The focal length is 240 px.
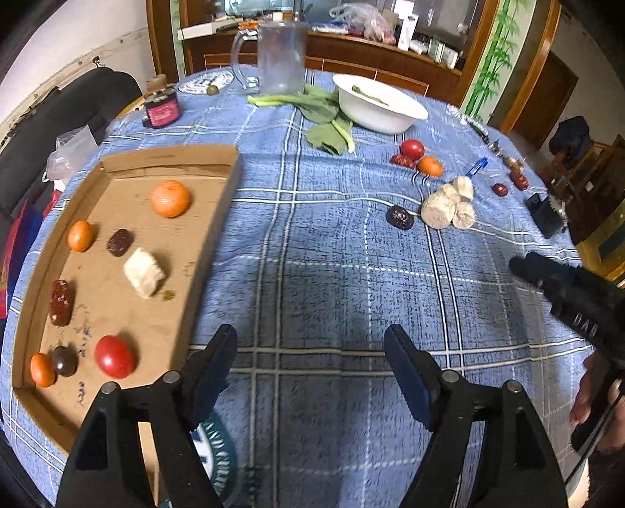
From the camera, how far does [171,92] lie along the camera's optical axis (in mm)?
257

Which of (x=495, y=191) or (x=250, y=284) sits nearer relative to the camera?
(x=250, y=284)

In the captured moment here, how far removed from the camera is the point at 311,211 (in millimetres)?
216

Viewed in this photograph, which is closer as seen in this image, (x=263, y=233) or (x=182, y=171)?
(x=263, y=233)

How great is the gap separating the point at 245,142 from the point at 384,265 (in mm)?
222

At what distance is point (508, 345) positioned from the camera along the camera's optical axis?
16.8 cm

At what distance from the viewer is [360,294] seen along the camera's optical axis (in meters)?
0.184

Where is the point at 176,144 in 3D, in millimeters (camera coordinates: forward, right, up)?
(262, -184, 162)

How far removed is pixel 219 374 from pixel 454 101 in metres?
1.054

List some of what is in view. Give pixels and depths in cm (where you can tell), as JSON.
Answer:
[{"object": "clear jug", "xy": [279, 56]}, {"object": "white bowl", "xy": [377, 104], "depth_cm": 24.3}, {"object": "dark jar", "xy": [162, 107], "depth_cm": 26.1}, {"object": "cardboard tray", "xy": [171, 154], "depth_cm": 20.5}, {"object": "tomato", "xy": [114, 356], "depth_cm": 11.3}]

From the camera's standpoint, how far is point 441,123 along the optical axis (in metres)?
0.370

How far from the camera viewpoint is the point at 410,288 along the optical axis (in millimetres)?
190

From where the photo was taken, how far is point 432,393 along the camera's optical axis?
0.206 feet

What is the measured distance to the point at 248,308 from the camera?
0.168 metres

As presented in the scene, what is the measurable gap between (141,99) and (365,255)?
1.311 meters

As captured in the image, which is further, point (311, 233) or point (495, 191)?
point (495, 191)

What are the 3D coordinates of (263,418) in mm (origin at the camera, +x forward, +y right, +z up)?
(132, -32, -102)

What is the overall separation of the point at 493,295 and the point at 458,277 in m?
0.051
